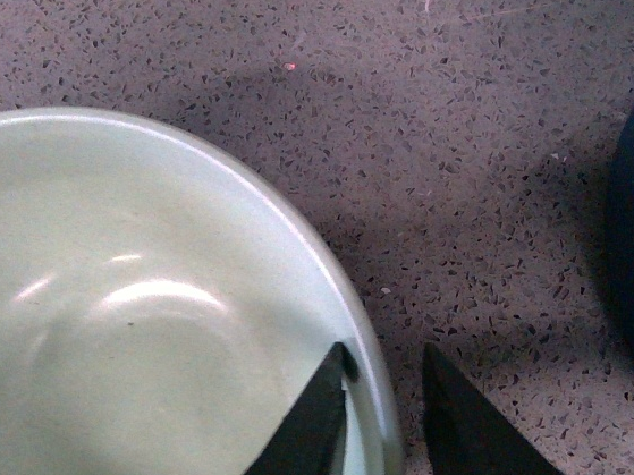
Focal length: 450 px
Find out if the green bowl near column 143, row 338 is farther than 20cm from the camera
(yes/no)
no
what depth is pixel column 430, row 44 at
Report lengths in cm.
Around 13.2cm.
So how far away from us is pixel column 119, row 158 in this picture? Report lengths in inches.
I'd estimate 3.5in.
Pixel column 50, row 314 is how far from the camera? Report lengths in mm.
125mm from the camera.
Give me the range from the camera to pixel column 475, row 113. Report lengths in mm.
Roughly 126mm.
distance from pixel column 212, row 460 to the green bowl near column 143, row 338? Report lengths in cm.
My estimate is 3.8cm.
